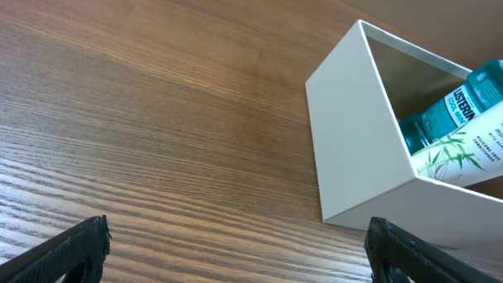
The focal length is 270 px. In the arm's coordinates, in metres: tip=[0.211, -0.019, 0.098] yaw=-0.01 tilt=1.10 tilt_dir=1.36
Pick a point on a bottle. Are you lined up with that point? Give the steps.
Bottle: pixel (462, 101)
Going straight down, the gripper lands at: (176, 273)
Gap right in the image ~ 0.277 m
Gap up in the image ~ 0.175 m
Image right, in the arm's axes = (cos(yaw), sin(yaw)) = (cos(-0.01), sin(-0.01)) = (1.000, -0.010)
Image up, in the arm's axes = (-sin(yaw), cos(yaw)) = (0.010, 1.000)
Move = gap right * image right + gap up * image up = 0.277 * (1.000, -0.010) + 0.175 * (0.010, 1.000) = (0.279, 0.172) m
New position = tip + move = (0.211, -0.019) + (0.279, 0.172) = (0.490, 0.153) m
Distance to move = sqrt(0.279**2 + 0.172**2) = 0.328 m
Lined up (within 0.02 m)? 0.328 >= 0.02, so no
